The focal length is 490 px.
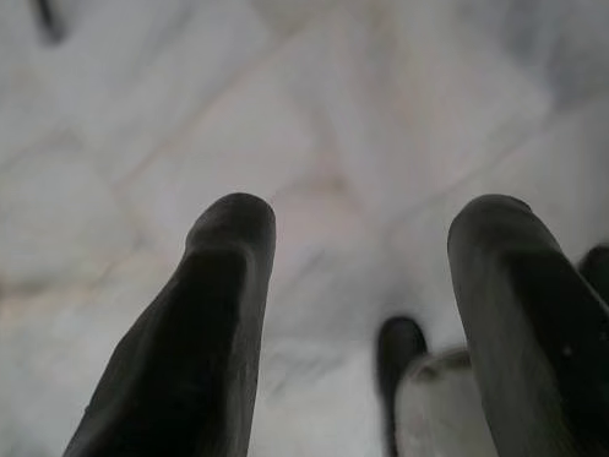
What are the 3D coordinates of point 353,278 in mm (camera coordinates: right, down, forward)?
(62, 63, 614)

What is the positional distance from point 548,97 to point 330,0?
29.7 cm

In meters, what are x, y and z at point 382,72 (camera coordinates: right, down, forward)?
(0.098, -0.193, 0.599)

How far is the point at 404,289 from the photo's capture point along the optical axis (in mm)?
610

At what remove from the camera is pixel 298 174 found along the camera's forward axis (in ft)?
2.01

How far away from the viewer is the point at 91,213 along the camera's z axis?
63.9cm

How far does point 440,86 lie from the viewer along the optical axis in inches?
23.43

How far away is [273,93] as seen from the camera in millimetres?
609

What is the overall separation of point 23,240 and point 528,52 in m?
0.69

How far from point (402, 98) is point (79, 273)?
1.538 feet

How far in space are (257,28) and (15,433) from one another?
61.1cm

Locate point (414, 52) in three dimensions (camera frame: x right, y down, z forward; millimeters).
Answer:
(138, -219, 594)

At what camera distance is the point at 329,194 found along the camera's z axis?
612 millimetres

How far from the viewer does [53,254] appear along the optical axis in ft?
2.12

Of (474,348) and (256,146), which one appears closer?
(474,348)

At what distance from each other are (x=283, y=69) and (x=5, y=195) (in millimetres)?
394

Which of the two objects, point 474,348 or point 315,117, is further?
point 315,117

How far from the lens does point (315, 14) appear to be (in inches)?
23.57

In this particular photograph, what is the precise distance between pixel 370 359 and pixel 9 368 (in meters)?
0.47

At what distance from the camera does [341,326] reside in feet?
2.03
